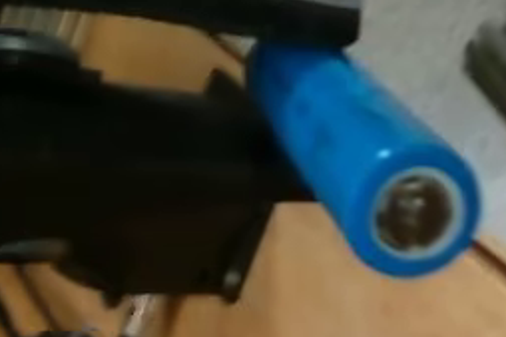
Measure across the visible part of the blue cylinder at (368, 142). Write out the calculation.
True size ~ 1.7 cm
Endpoints: (309, 183), (411, 113)
Size in the image = sqrt((411 - 309)**2 + (183 - 113)**2) = 124 px
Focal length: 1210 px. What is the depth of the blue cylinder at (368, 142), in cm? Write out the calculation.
Depth = focal length * true size / size in the image = 1210 * 1.7 / 124 = 16.6 cm
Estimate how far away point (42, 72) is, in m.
0.21
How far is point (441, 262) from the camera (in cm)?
15.6
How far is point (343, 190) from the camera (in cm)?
15.5
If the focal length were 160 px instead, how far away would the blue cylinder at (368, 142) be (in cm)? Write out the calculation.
Depth = focal length * true size / size in the image = 160 * 1.7 / 124 = 2.2 cm
